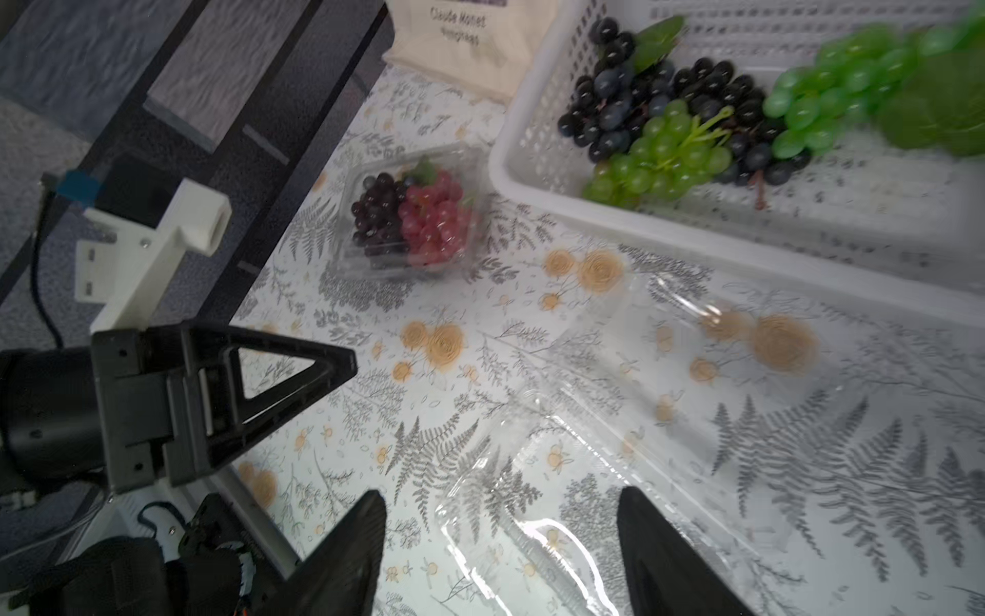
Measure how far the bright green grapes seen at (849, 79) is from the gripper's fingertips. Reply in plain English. The bright green grapes seen at (849, 79) sit 35.0 cm from the gripper's fingertips.
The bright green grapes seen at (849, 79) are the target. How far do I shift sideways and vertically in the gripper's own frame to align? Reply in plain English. To center the bright green grapes seen at (849, 79) on the tool axis, the gripper moves 24.5 cm to the right and 11.5 cm up.
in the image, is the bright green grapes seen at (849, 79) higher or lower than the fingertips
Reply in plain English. The bright green grapes seen at (849, 79) is higher in the image.
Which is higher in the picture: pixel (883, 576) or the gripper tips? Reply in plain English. In the picture, the gripper tips appear higher than pixel (883, 576).
